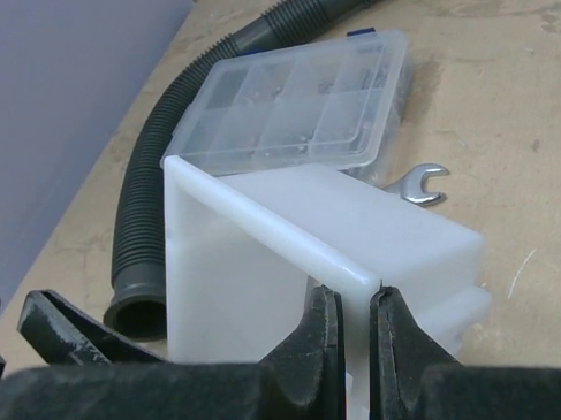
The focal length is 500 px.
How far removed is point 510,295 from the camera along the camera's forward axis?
27.4 cm

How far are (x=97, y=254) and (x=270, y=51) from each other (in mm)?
260

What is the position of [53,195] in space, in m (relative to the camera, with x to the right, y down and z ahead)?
(-0.240, -0.017, 0.586)

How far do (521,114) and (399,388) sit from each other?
327 mm

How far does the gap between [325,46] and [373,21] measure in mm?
98

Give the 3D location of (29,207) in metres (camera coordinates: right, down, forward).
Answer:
(-0.255, -0.003, 0.566)

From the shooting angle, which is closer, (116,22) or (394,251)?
(394,251)

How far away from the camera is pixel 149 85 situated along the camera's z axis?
65.8 centimetres

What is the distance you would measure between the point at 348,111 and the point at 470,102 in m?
0.10

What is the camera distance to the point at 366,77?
1.273 feet

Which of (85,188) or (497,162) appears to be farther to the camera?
(85,188)

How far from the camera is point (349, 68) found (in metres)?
0.41

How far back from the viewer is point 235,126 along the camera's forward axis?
43.5cm

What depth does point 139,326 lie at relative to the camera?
38.7 cm

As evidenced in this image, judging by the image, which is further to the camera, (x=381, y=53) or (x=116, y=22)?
(x=116, y=22)

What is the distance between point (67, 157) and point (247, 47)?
0.24m

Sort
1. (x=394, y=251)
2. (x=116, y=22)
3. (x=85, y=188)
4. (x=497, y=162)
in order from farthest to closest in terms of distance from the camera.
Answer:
(x=116, y=22), (x=85, y=188), (x=497, y=162), (x=394, y=251)

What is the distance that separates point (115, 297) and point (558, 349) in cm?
28.6

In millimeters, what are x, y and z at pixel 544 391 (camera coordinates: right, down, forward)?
(17, 12, 31)

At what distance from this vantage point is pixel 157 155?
0.47m

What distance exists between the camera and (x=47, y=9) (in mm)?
589

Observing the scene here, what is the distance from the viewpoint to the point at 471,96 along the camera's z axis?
0.38 m

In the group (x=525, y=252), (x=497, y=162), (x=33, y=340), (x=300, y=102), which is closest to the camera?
(x=33, y=340)
